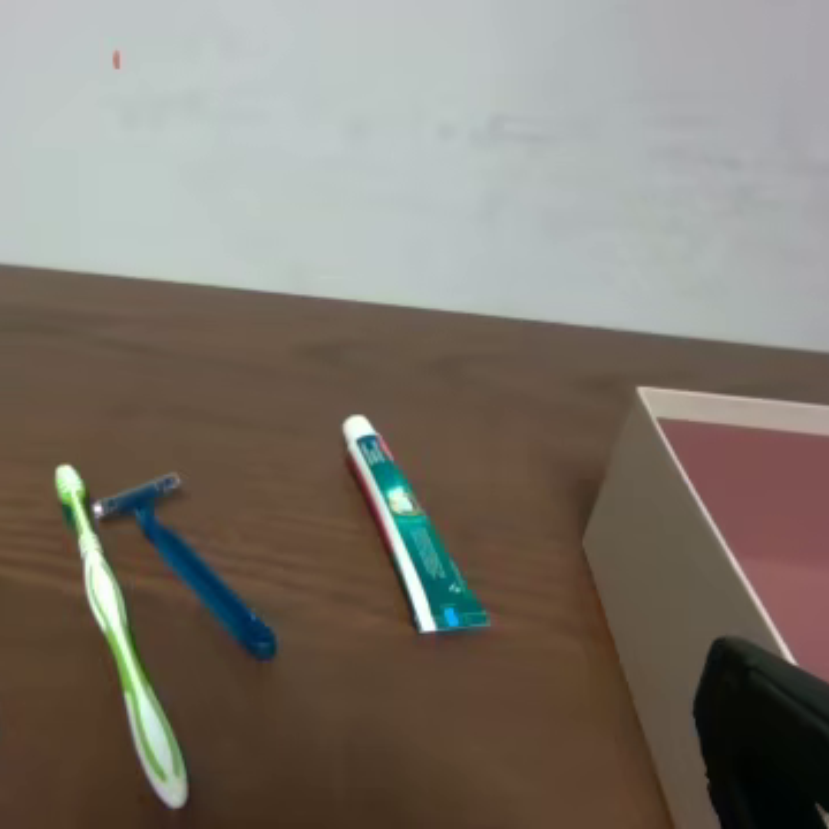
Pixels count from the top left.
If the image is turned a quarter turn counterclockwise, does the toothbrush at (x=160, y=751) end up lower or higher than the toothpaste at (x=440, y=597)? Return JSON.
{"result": "lower"}
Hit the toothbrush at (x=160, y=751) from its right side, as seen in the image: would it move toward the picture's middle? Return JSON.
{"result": "no"}
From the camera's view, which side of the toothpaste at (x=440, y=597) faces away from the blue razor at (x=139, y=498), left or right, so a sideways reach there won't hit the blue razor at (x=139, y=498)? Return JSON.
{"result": "right"}
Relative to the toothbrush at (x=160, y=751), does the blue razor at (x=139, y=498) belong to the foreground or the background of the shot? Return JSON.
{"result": "the background"}
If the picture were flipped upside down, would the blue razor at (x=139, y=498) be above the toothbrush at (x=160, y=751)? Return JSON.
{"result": "no"}
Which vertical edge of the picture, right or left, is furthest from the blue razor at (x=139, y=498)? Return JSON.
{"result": "right"}
